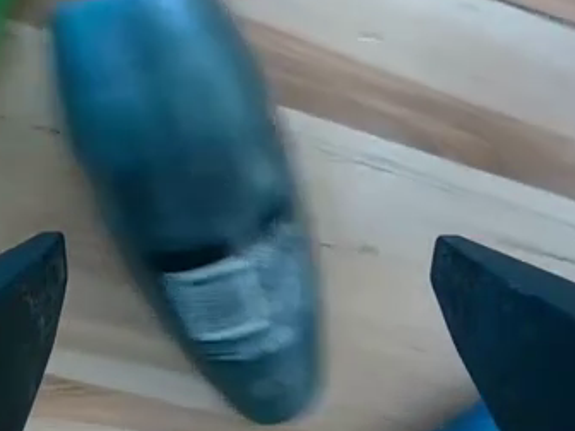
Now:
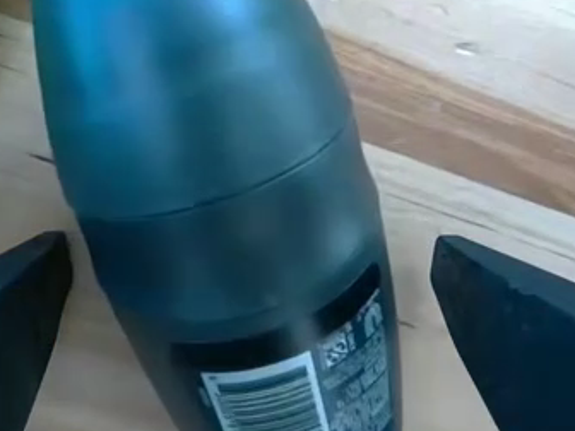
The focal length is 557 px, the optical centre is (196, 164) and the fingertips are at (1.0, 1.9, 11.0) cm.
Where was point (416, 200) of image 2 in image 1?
[334, 152]
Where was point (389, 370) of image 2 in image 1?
[304, 268]
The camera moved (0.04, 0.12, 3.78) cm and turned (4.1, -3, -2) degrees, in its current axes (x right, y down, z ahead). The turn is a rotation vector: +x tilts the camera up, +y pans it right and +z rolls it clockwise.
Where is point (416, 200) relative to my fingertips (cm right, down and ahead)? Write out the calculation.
Same point in image 1: (334, 152)
Lens distortion: small
Without the rotation = (334, 152) rotated by (-4.1, 3, 2) degrees = (365, 197)
Disparity in x = 365 − 416 = -51 px
Pixels from centre = 365 − 196 = 169 px
Depth = (focal length × move right − pixels from centre × move ahead) / disparity = (557 × 0.04 − 169 × 3.78) / (-51) = (22.28 − 638.82) / (-51) = -616.54 / (-51) = 12.1 cm
Right of the camera = (x − centre x) × depth / focal length = (416 − 196) × 12.1 / 557 = 4.8 cm
Down from the camera = (y − centre y) × depth / focal length = (200 − 164) × 12.1 / 557 = 0.8 cm
From the fingertips = (right, down, depth) − fingertips = (4.8, 0.8, 12.1) − (1.0, 1.9, 11.0) = (3.8, -1.1, 1.1) cm
Would the fingertips close on that exact spot? maybe
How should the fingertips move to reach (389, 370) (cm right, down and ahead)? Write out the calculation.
Same point in image 1: (304, 268)
Lens distortion: small
Without the rotation = (304, 268) rotated by (-4.1, 3, 2) degrees = (332, 316)
Disparity in x = 332 − 389 = -57 px
Pixels from centre = 332 − 196 = 136 px
Depth = (focal length × move right − pixels from centre × move ahead) / disparity = (557 × 0.04 − 136 × 3.78) / (-57) = (22.28 − 514.08) / (-57) = -491.8 / (-57) = 8.6 cm
Right of the camera = (x − centre x) × depth / focal length = (389 − 196) × 8.6 / 557 = 3.0 cm
Down from the camera = (y − centre y) × depth / focal length = (370 − 164) × 8.6 / 557 = 3.2 cm
From the fingertips = (right, down, depth) − fingertips = (3.0, 3.2, 8.6) − (1.0, 1.9, 11.0) = (2.0, 1.3, -2.4) cm
Would the fingertips close on that exact spot? maybe
